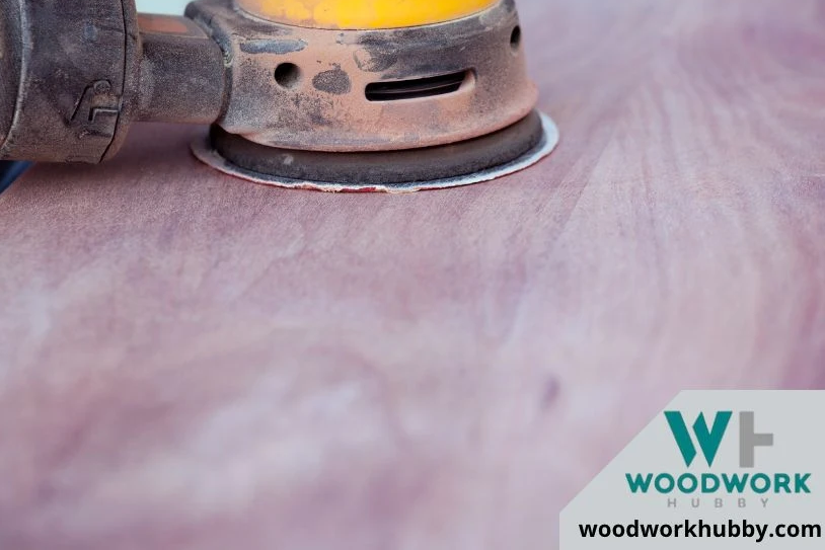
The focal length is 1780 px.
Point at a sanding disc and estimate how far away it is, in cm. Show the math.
Pixel: (384, 162)
Edge pixels: (196, 156), (554, 147)
Span in pixels = sqrt((554 - 196)^2 + (156 - 147)^2) = 358 px
True span: about 12.5 cm
Distance = focal length * true span / span in pixels = 1780 * 12.5 / 358 = 62.2 cm
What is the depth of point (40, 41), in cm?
56.7
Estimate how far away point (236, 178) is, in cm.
62.4
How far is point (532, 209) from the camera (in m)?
0.59
